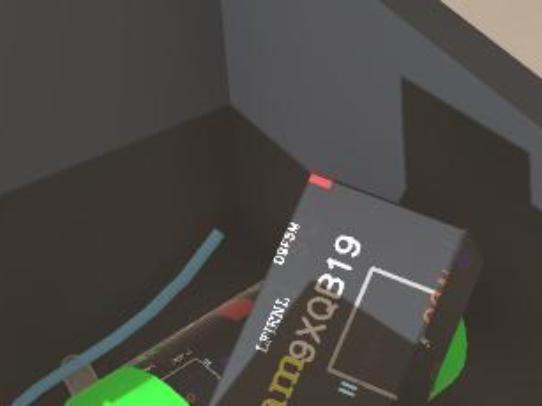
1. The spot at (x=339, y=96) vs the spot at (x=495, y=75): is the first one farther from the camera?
yes
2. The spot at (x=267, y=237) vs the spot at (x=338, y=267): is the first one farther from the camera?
yes
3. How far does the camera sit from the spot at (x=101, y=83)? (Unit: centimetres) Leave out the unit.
38.6
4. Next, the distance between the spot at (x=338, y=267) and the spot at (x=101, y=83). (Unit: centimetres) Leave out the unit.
12.1
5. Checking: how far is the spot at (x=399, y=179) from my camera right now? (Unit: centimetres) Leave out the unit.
39.0
